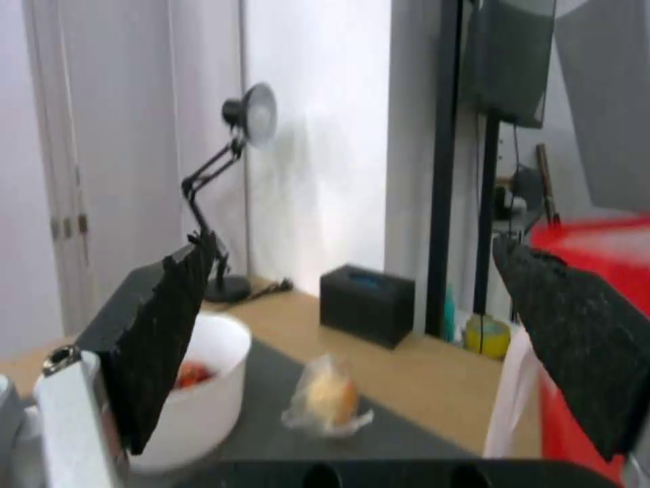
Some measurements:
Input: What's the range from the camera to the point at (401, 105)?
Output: 81.6 cm
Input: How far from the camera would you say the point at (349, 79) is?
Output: 82.8 cm
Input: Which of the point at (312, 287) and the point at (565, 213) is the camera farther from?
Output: the point at (565, 213)
